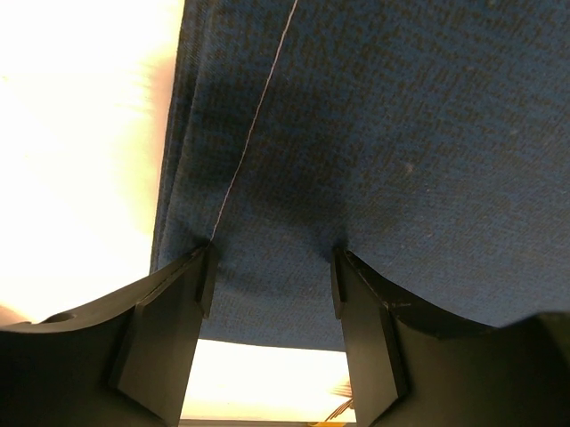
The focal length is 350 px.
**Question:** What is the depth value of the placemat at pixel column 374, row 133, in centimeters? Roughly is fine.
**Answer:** about 11 cm

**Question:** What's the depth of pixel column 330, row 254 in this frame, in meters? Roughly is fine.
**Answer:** about 0.15 m

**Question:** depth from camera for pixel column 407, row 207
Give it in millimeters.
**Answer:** about 137 mm

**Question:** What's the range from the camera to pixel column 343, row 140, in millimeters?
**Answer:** about 114 mm

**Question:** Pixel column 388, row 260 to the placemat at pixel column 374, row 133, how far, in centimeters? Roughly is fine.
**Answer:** about 7 cm

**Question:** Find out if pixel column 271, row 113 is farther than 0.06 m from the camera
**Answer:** yes

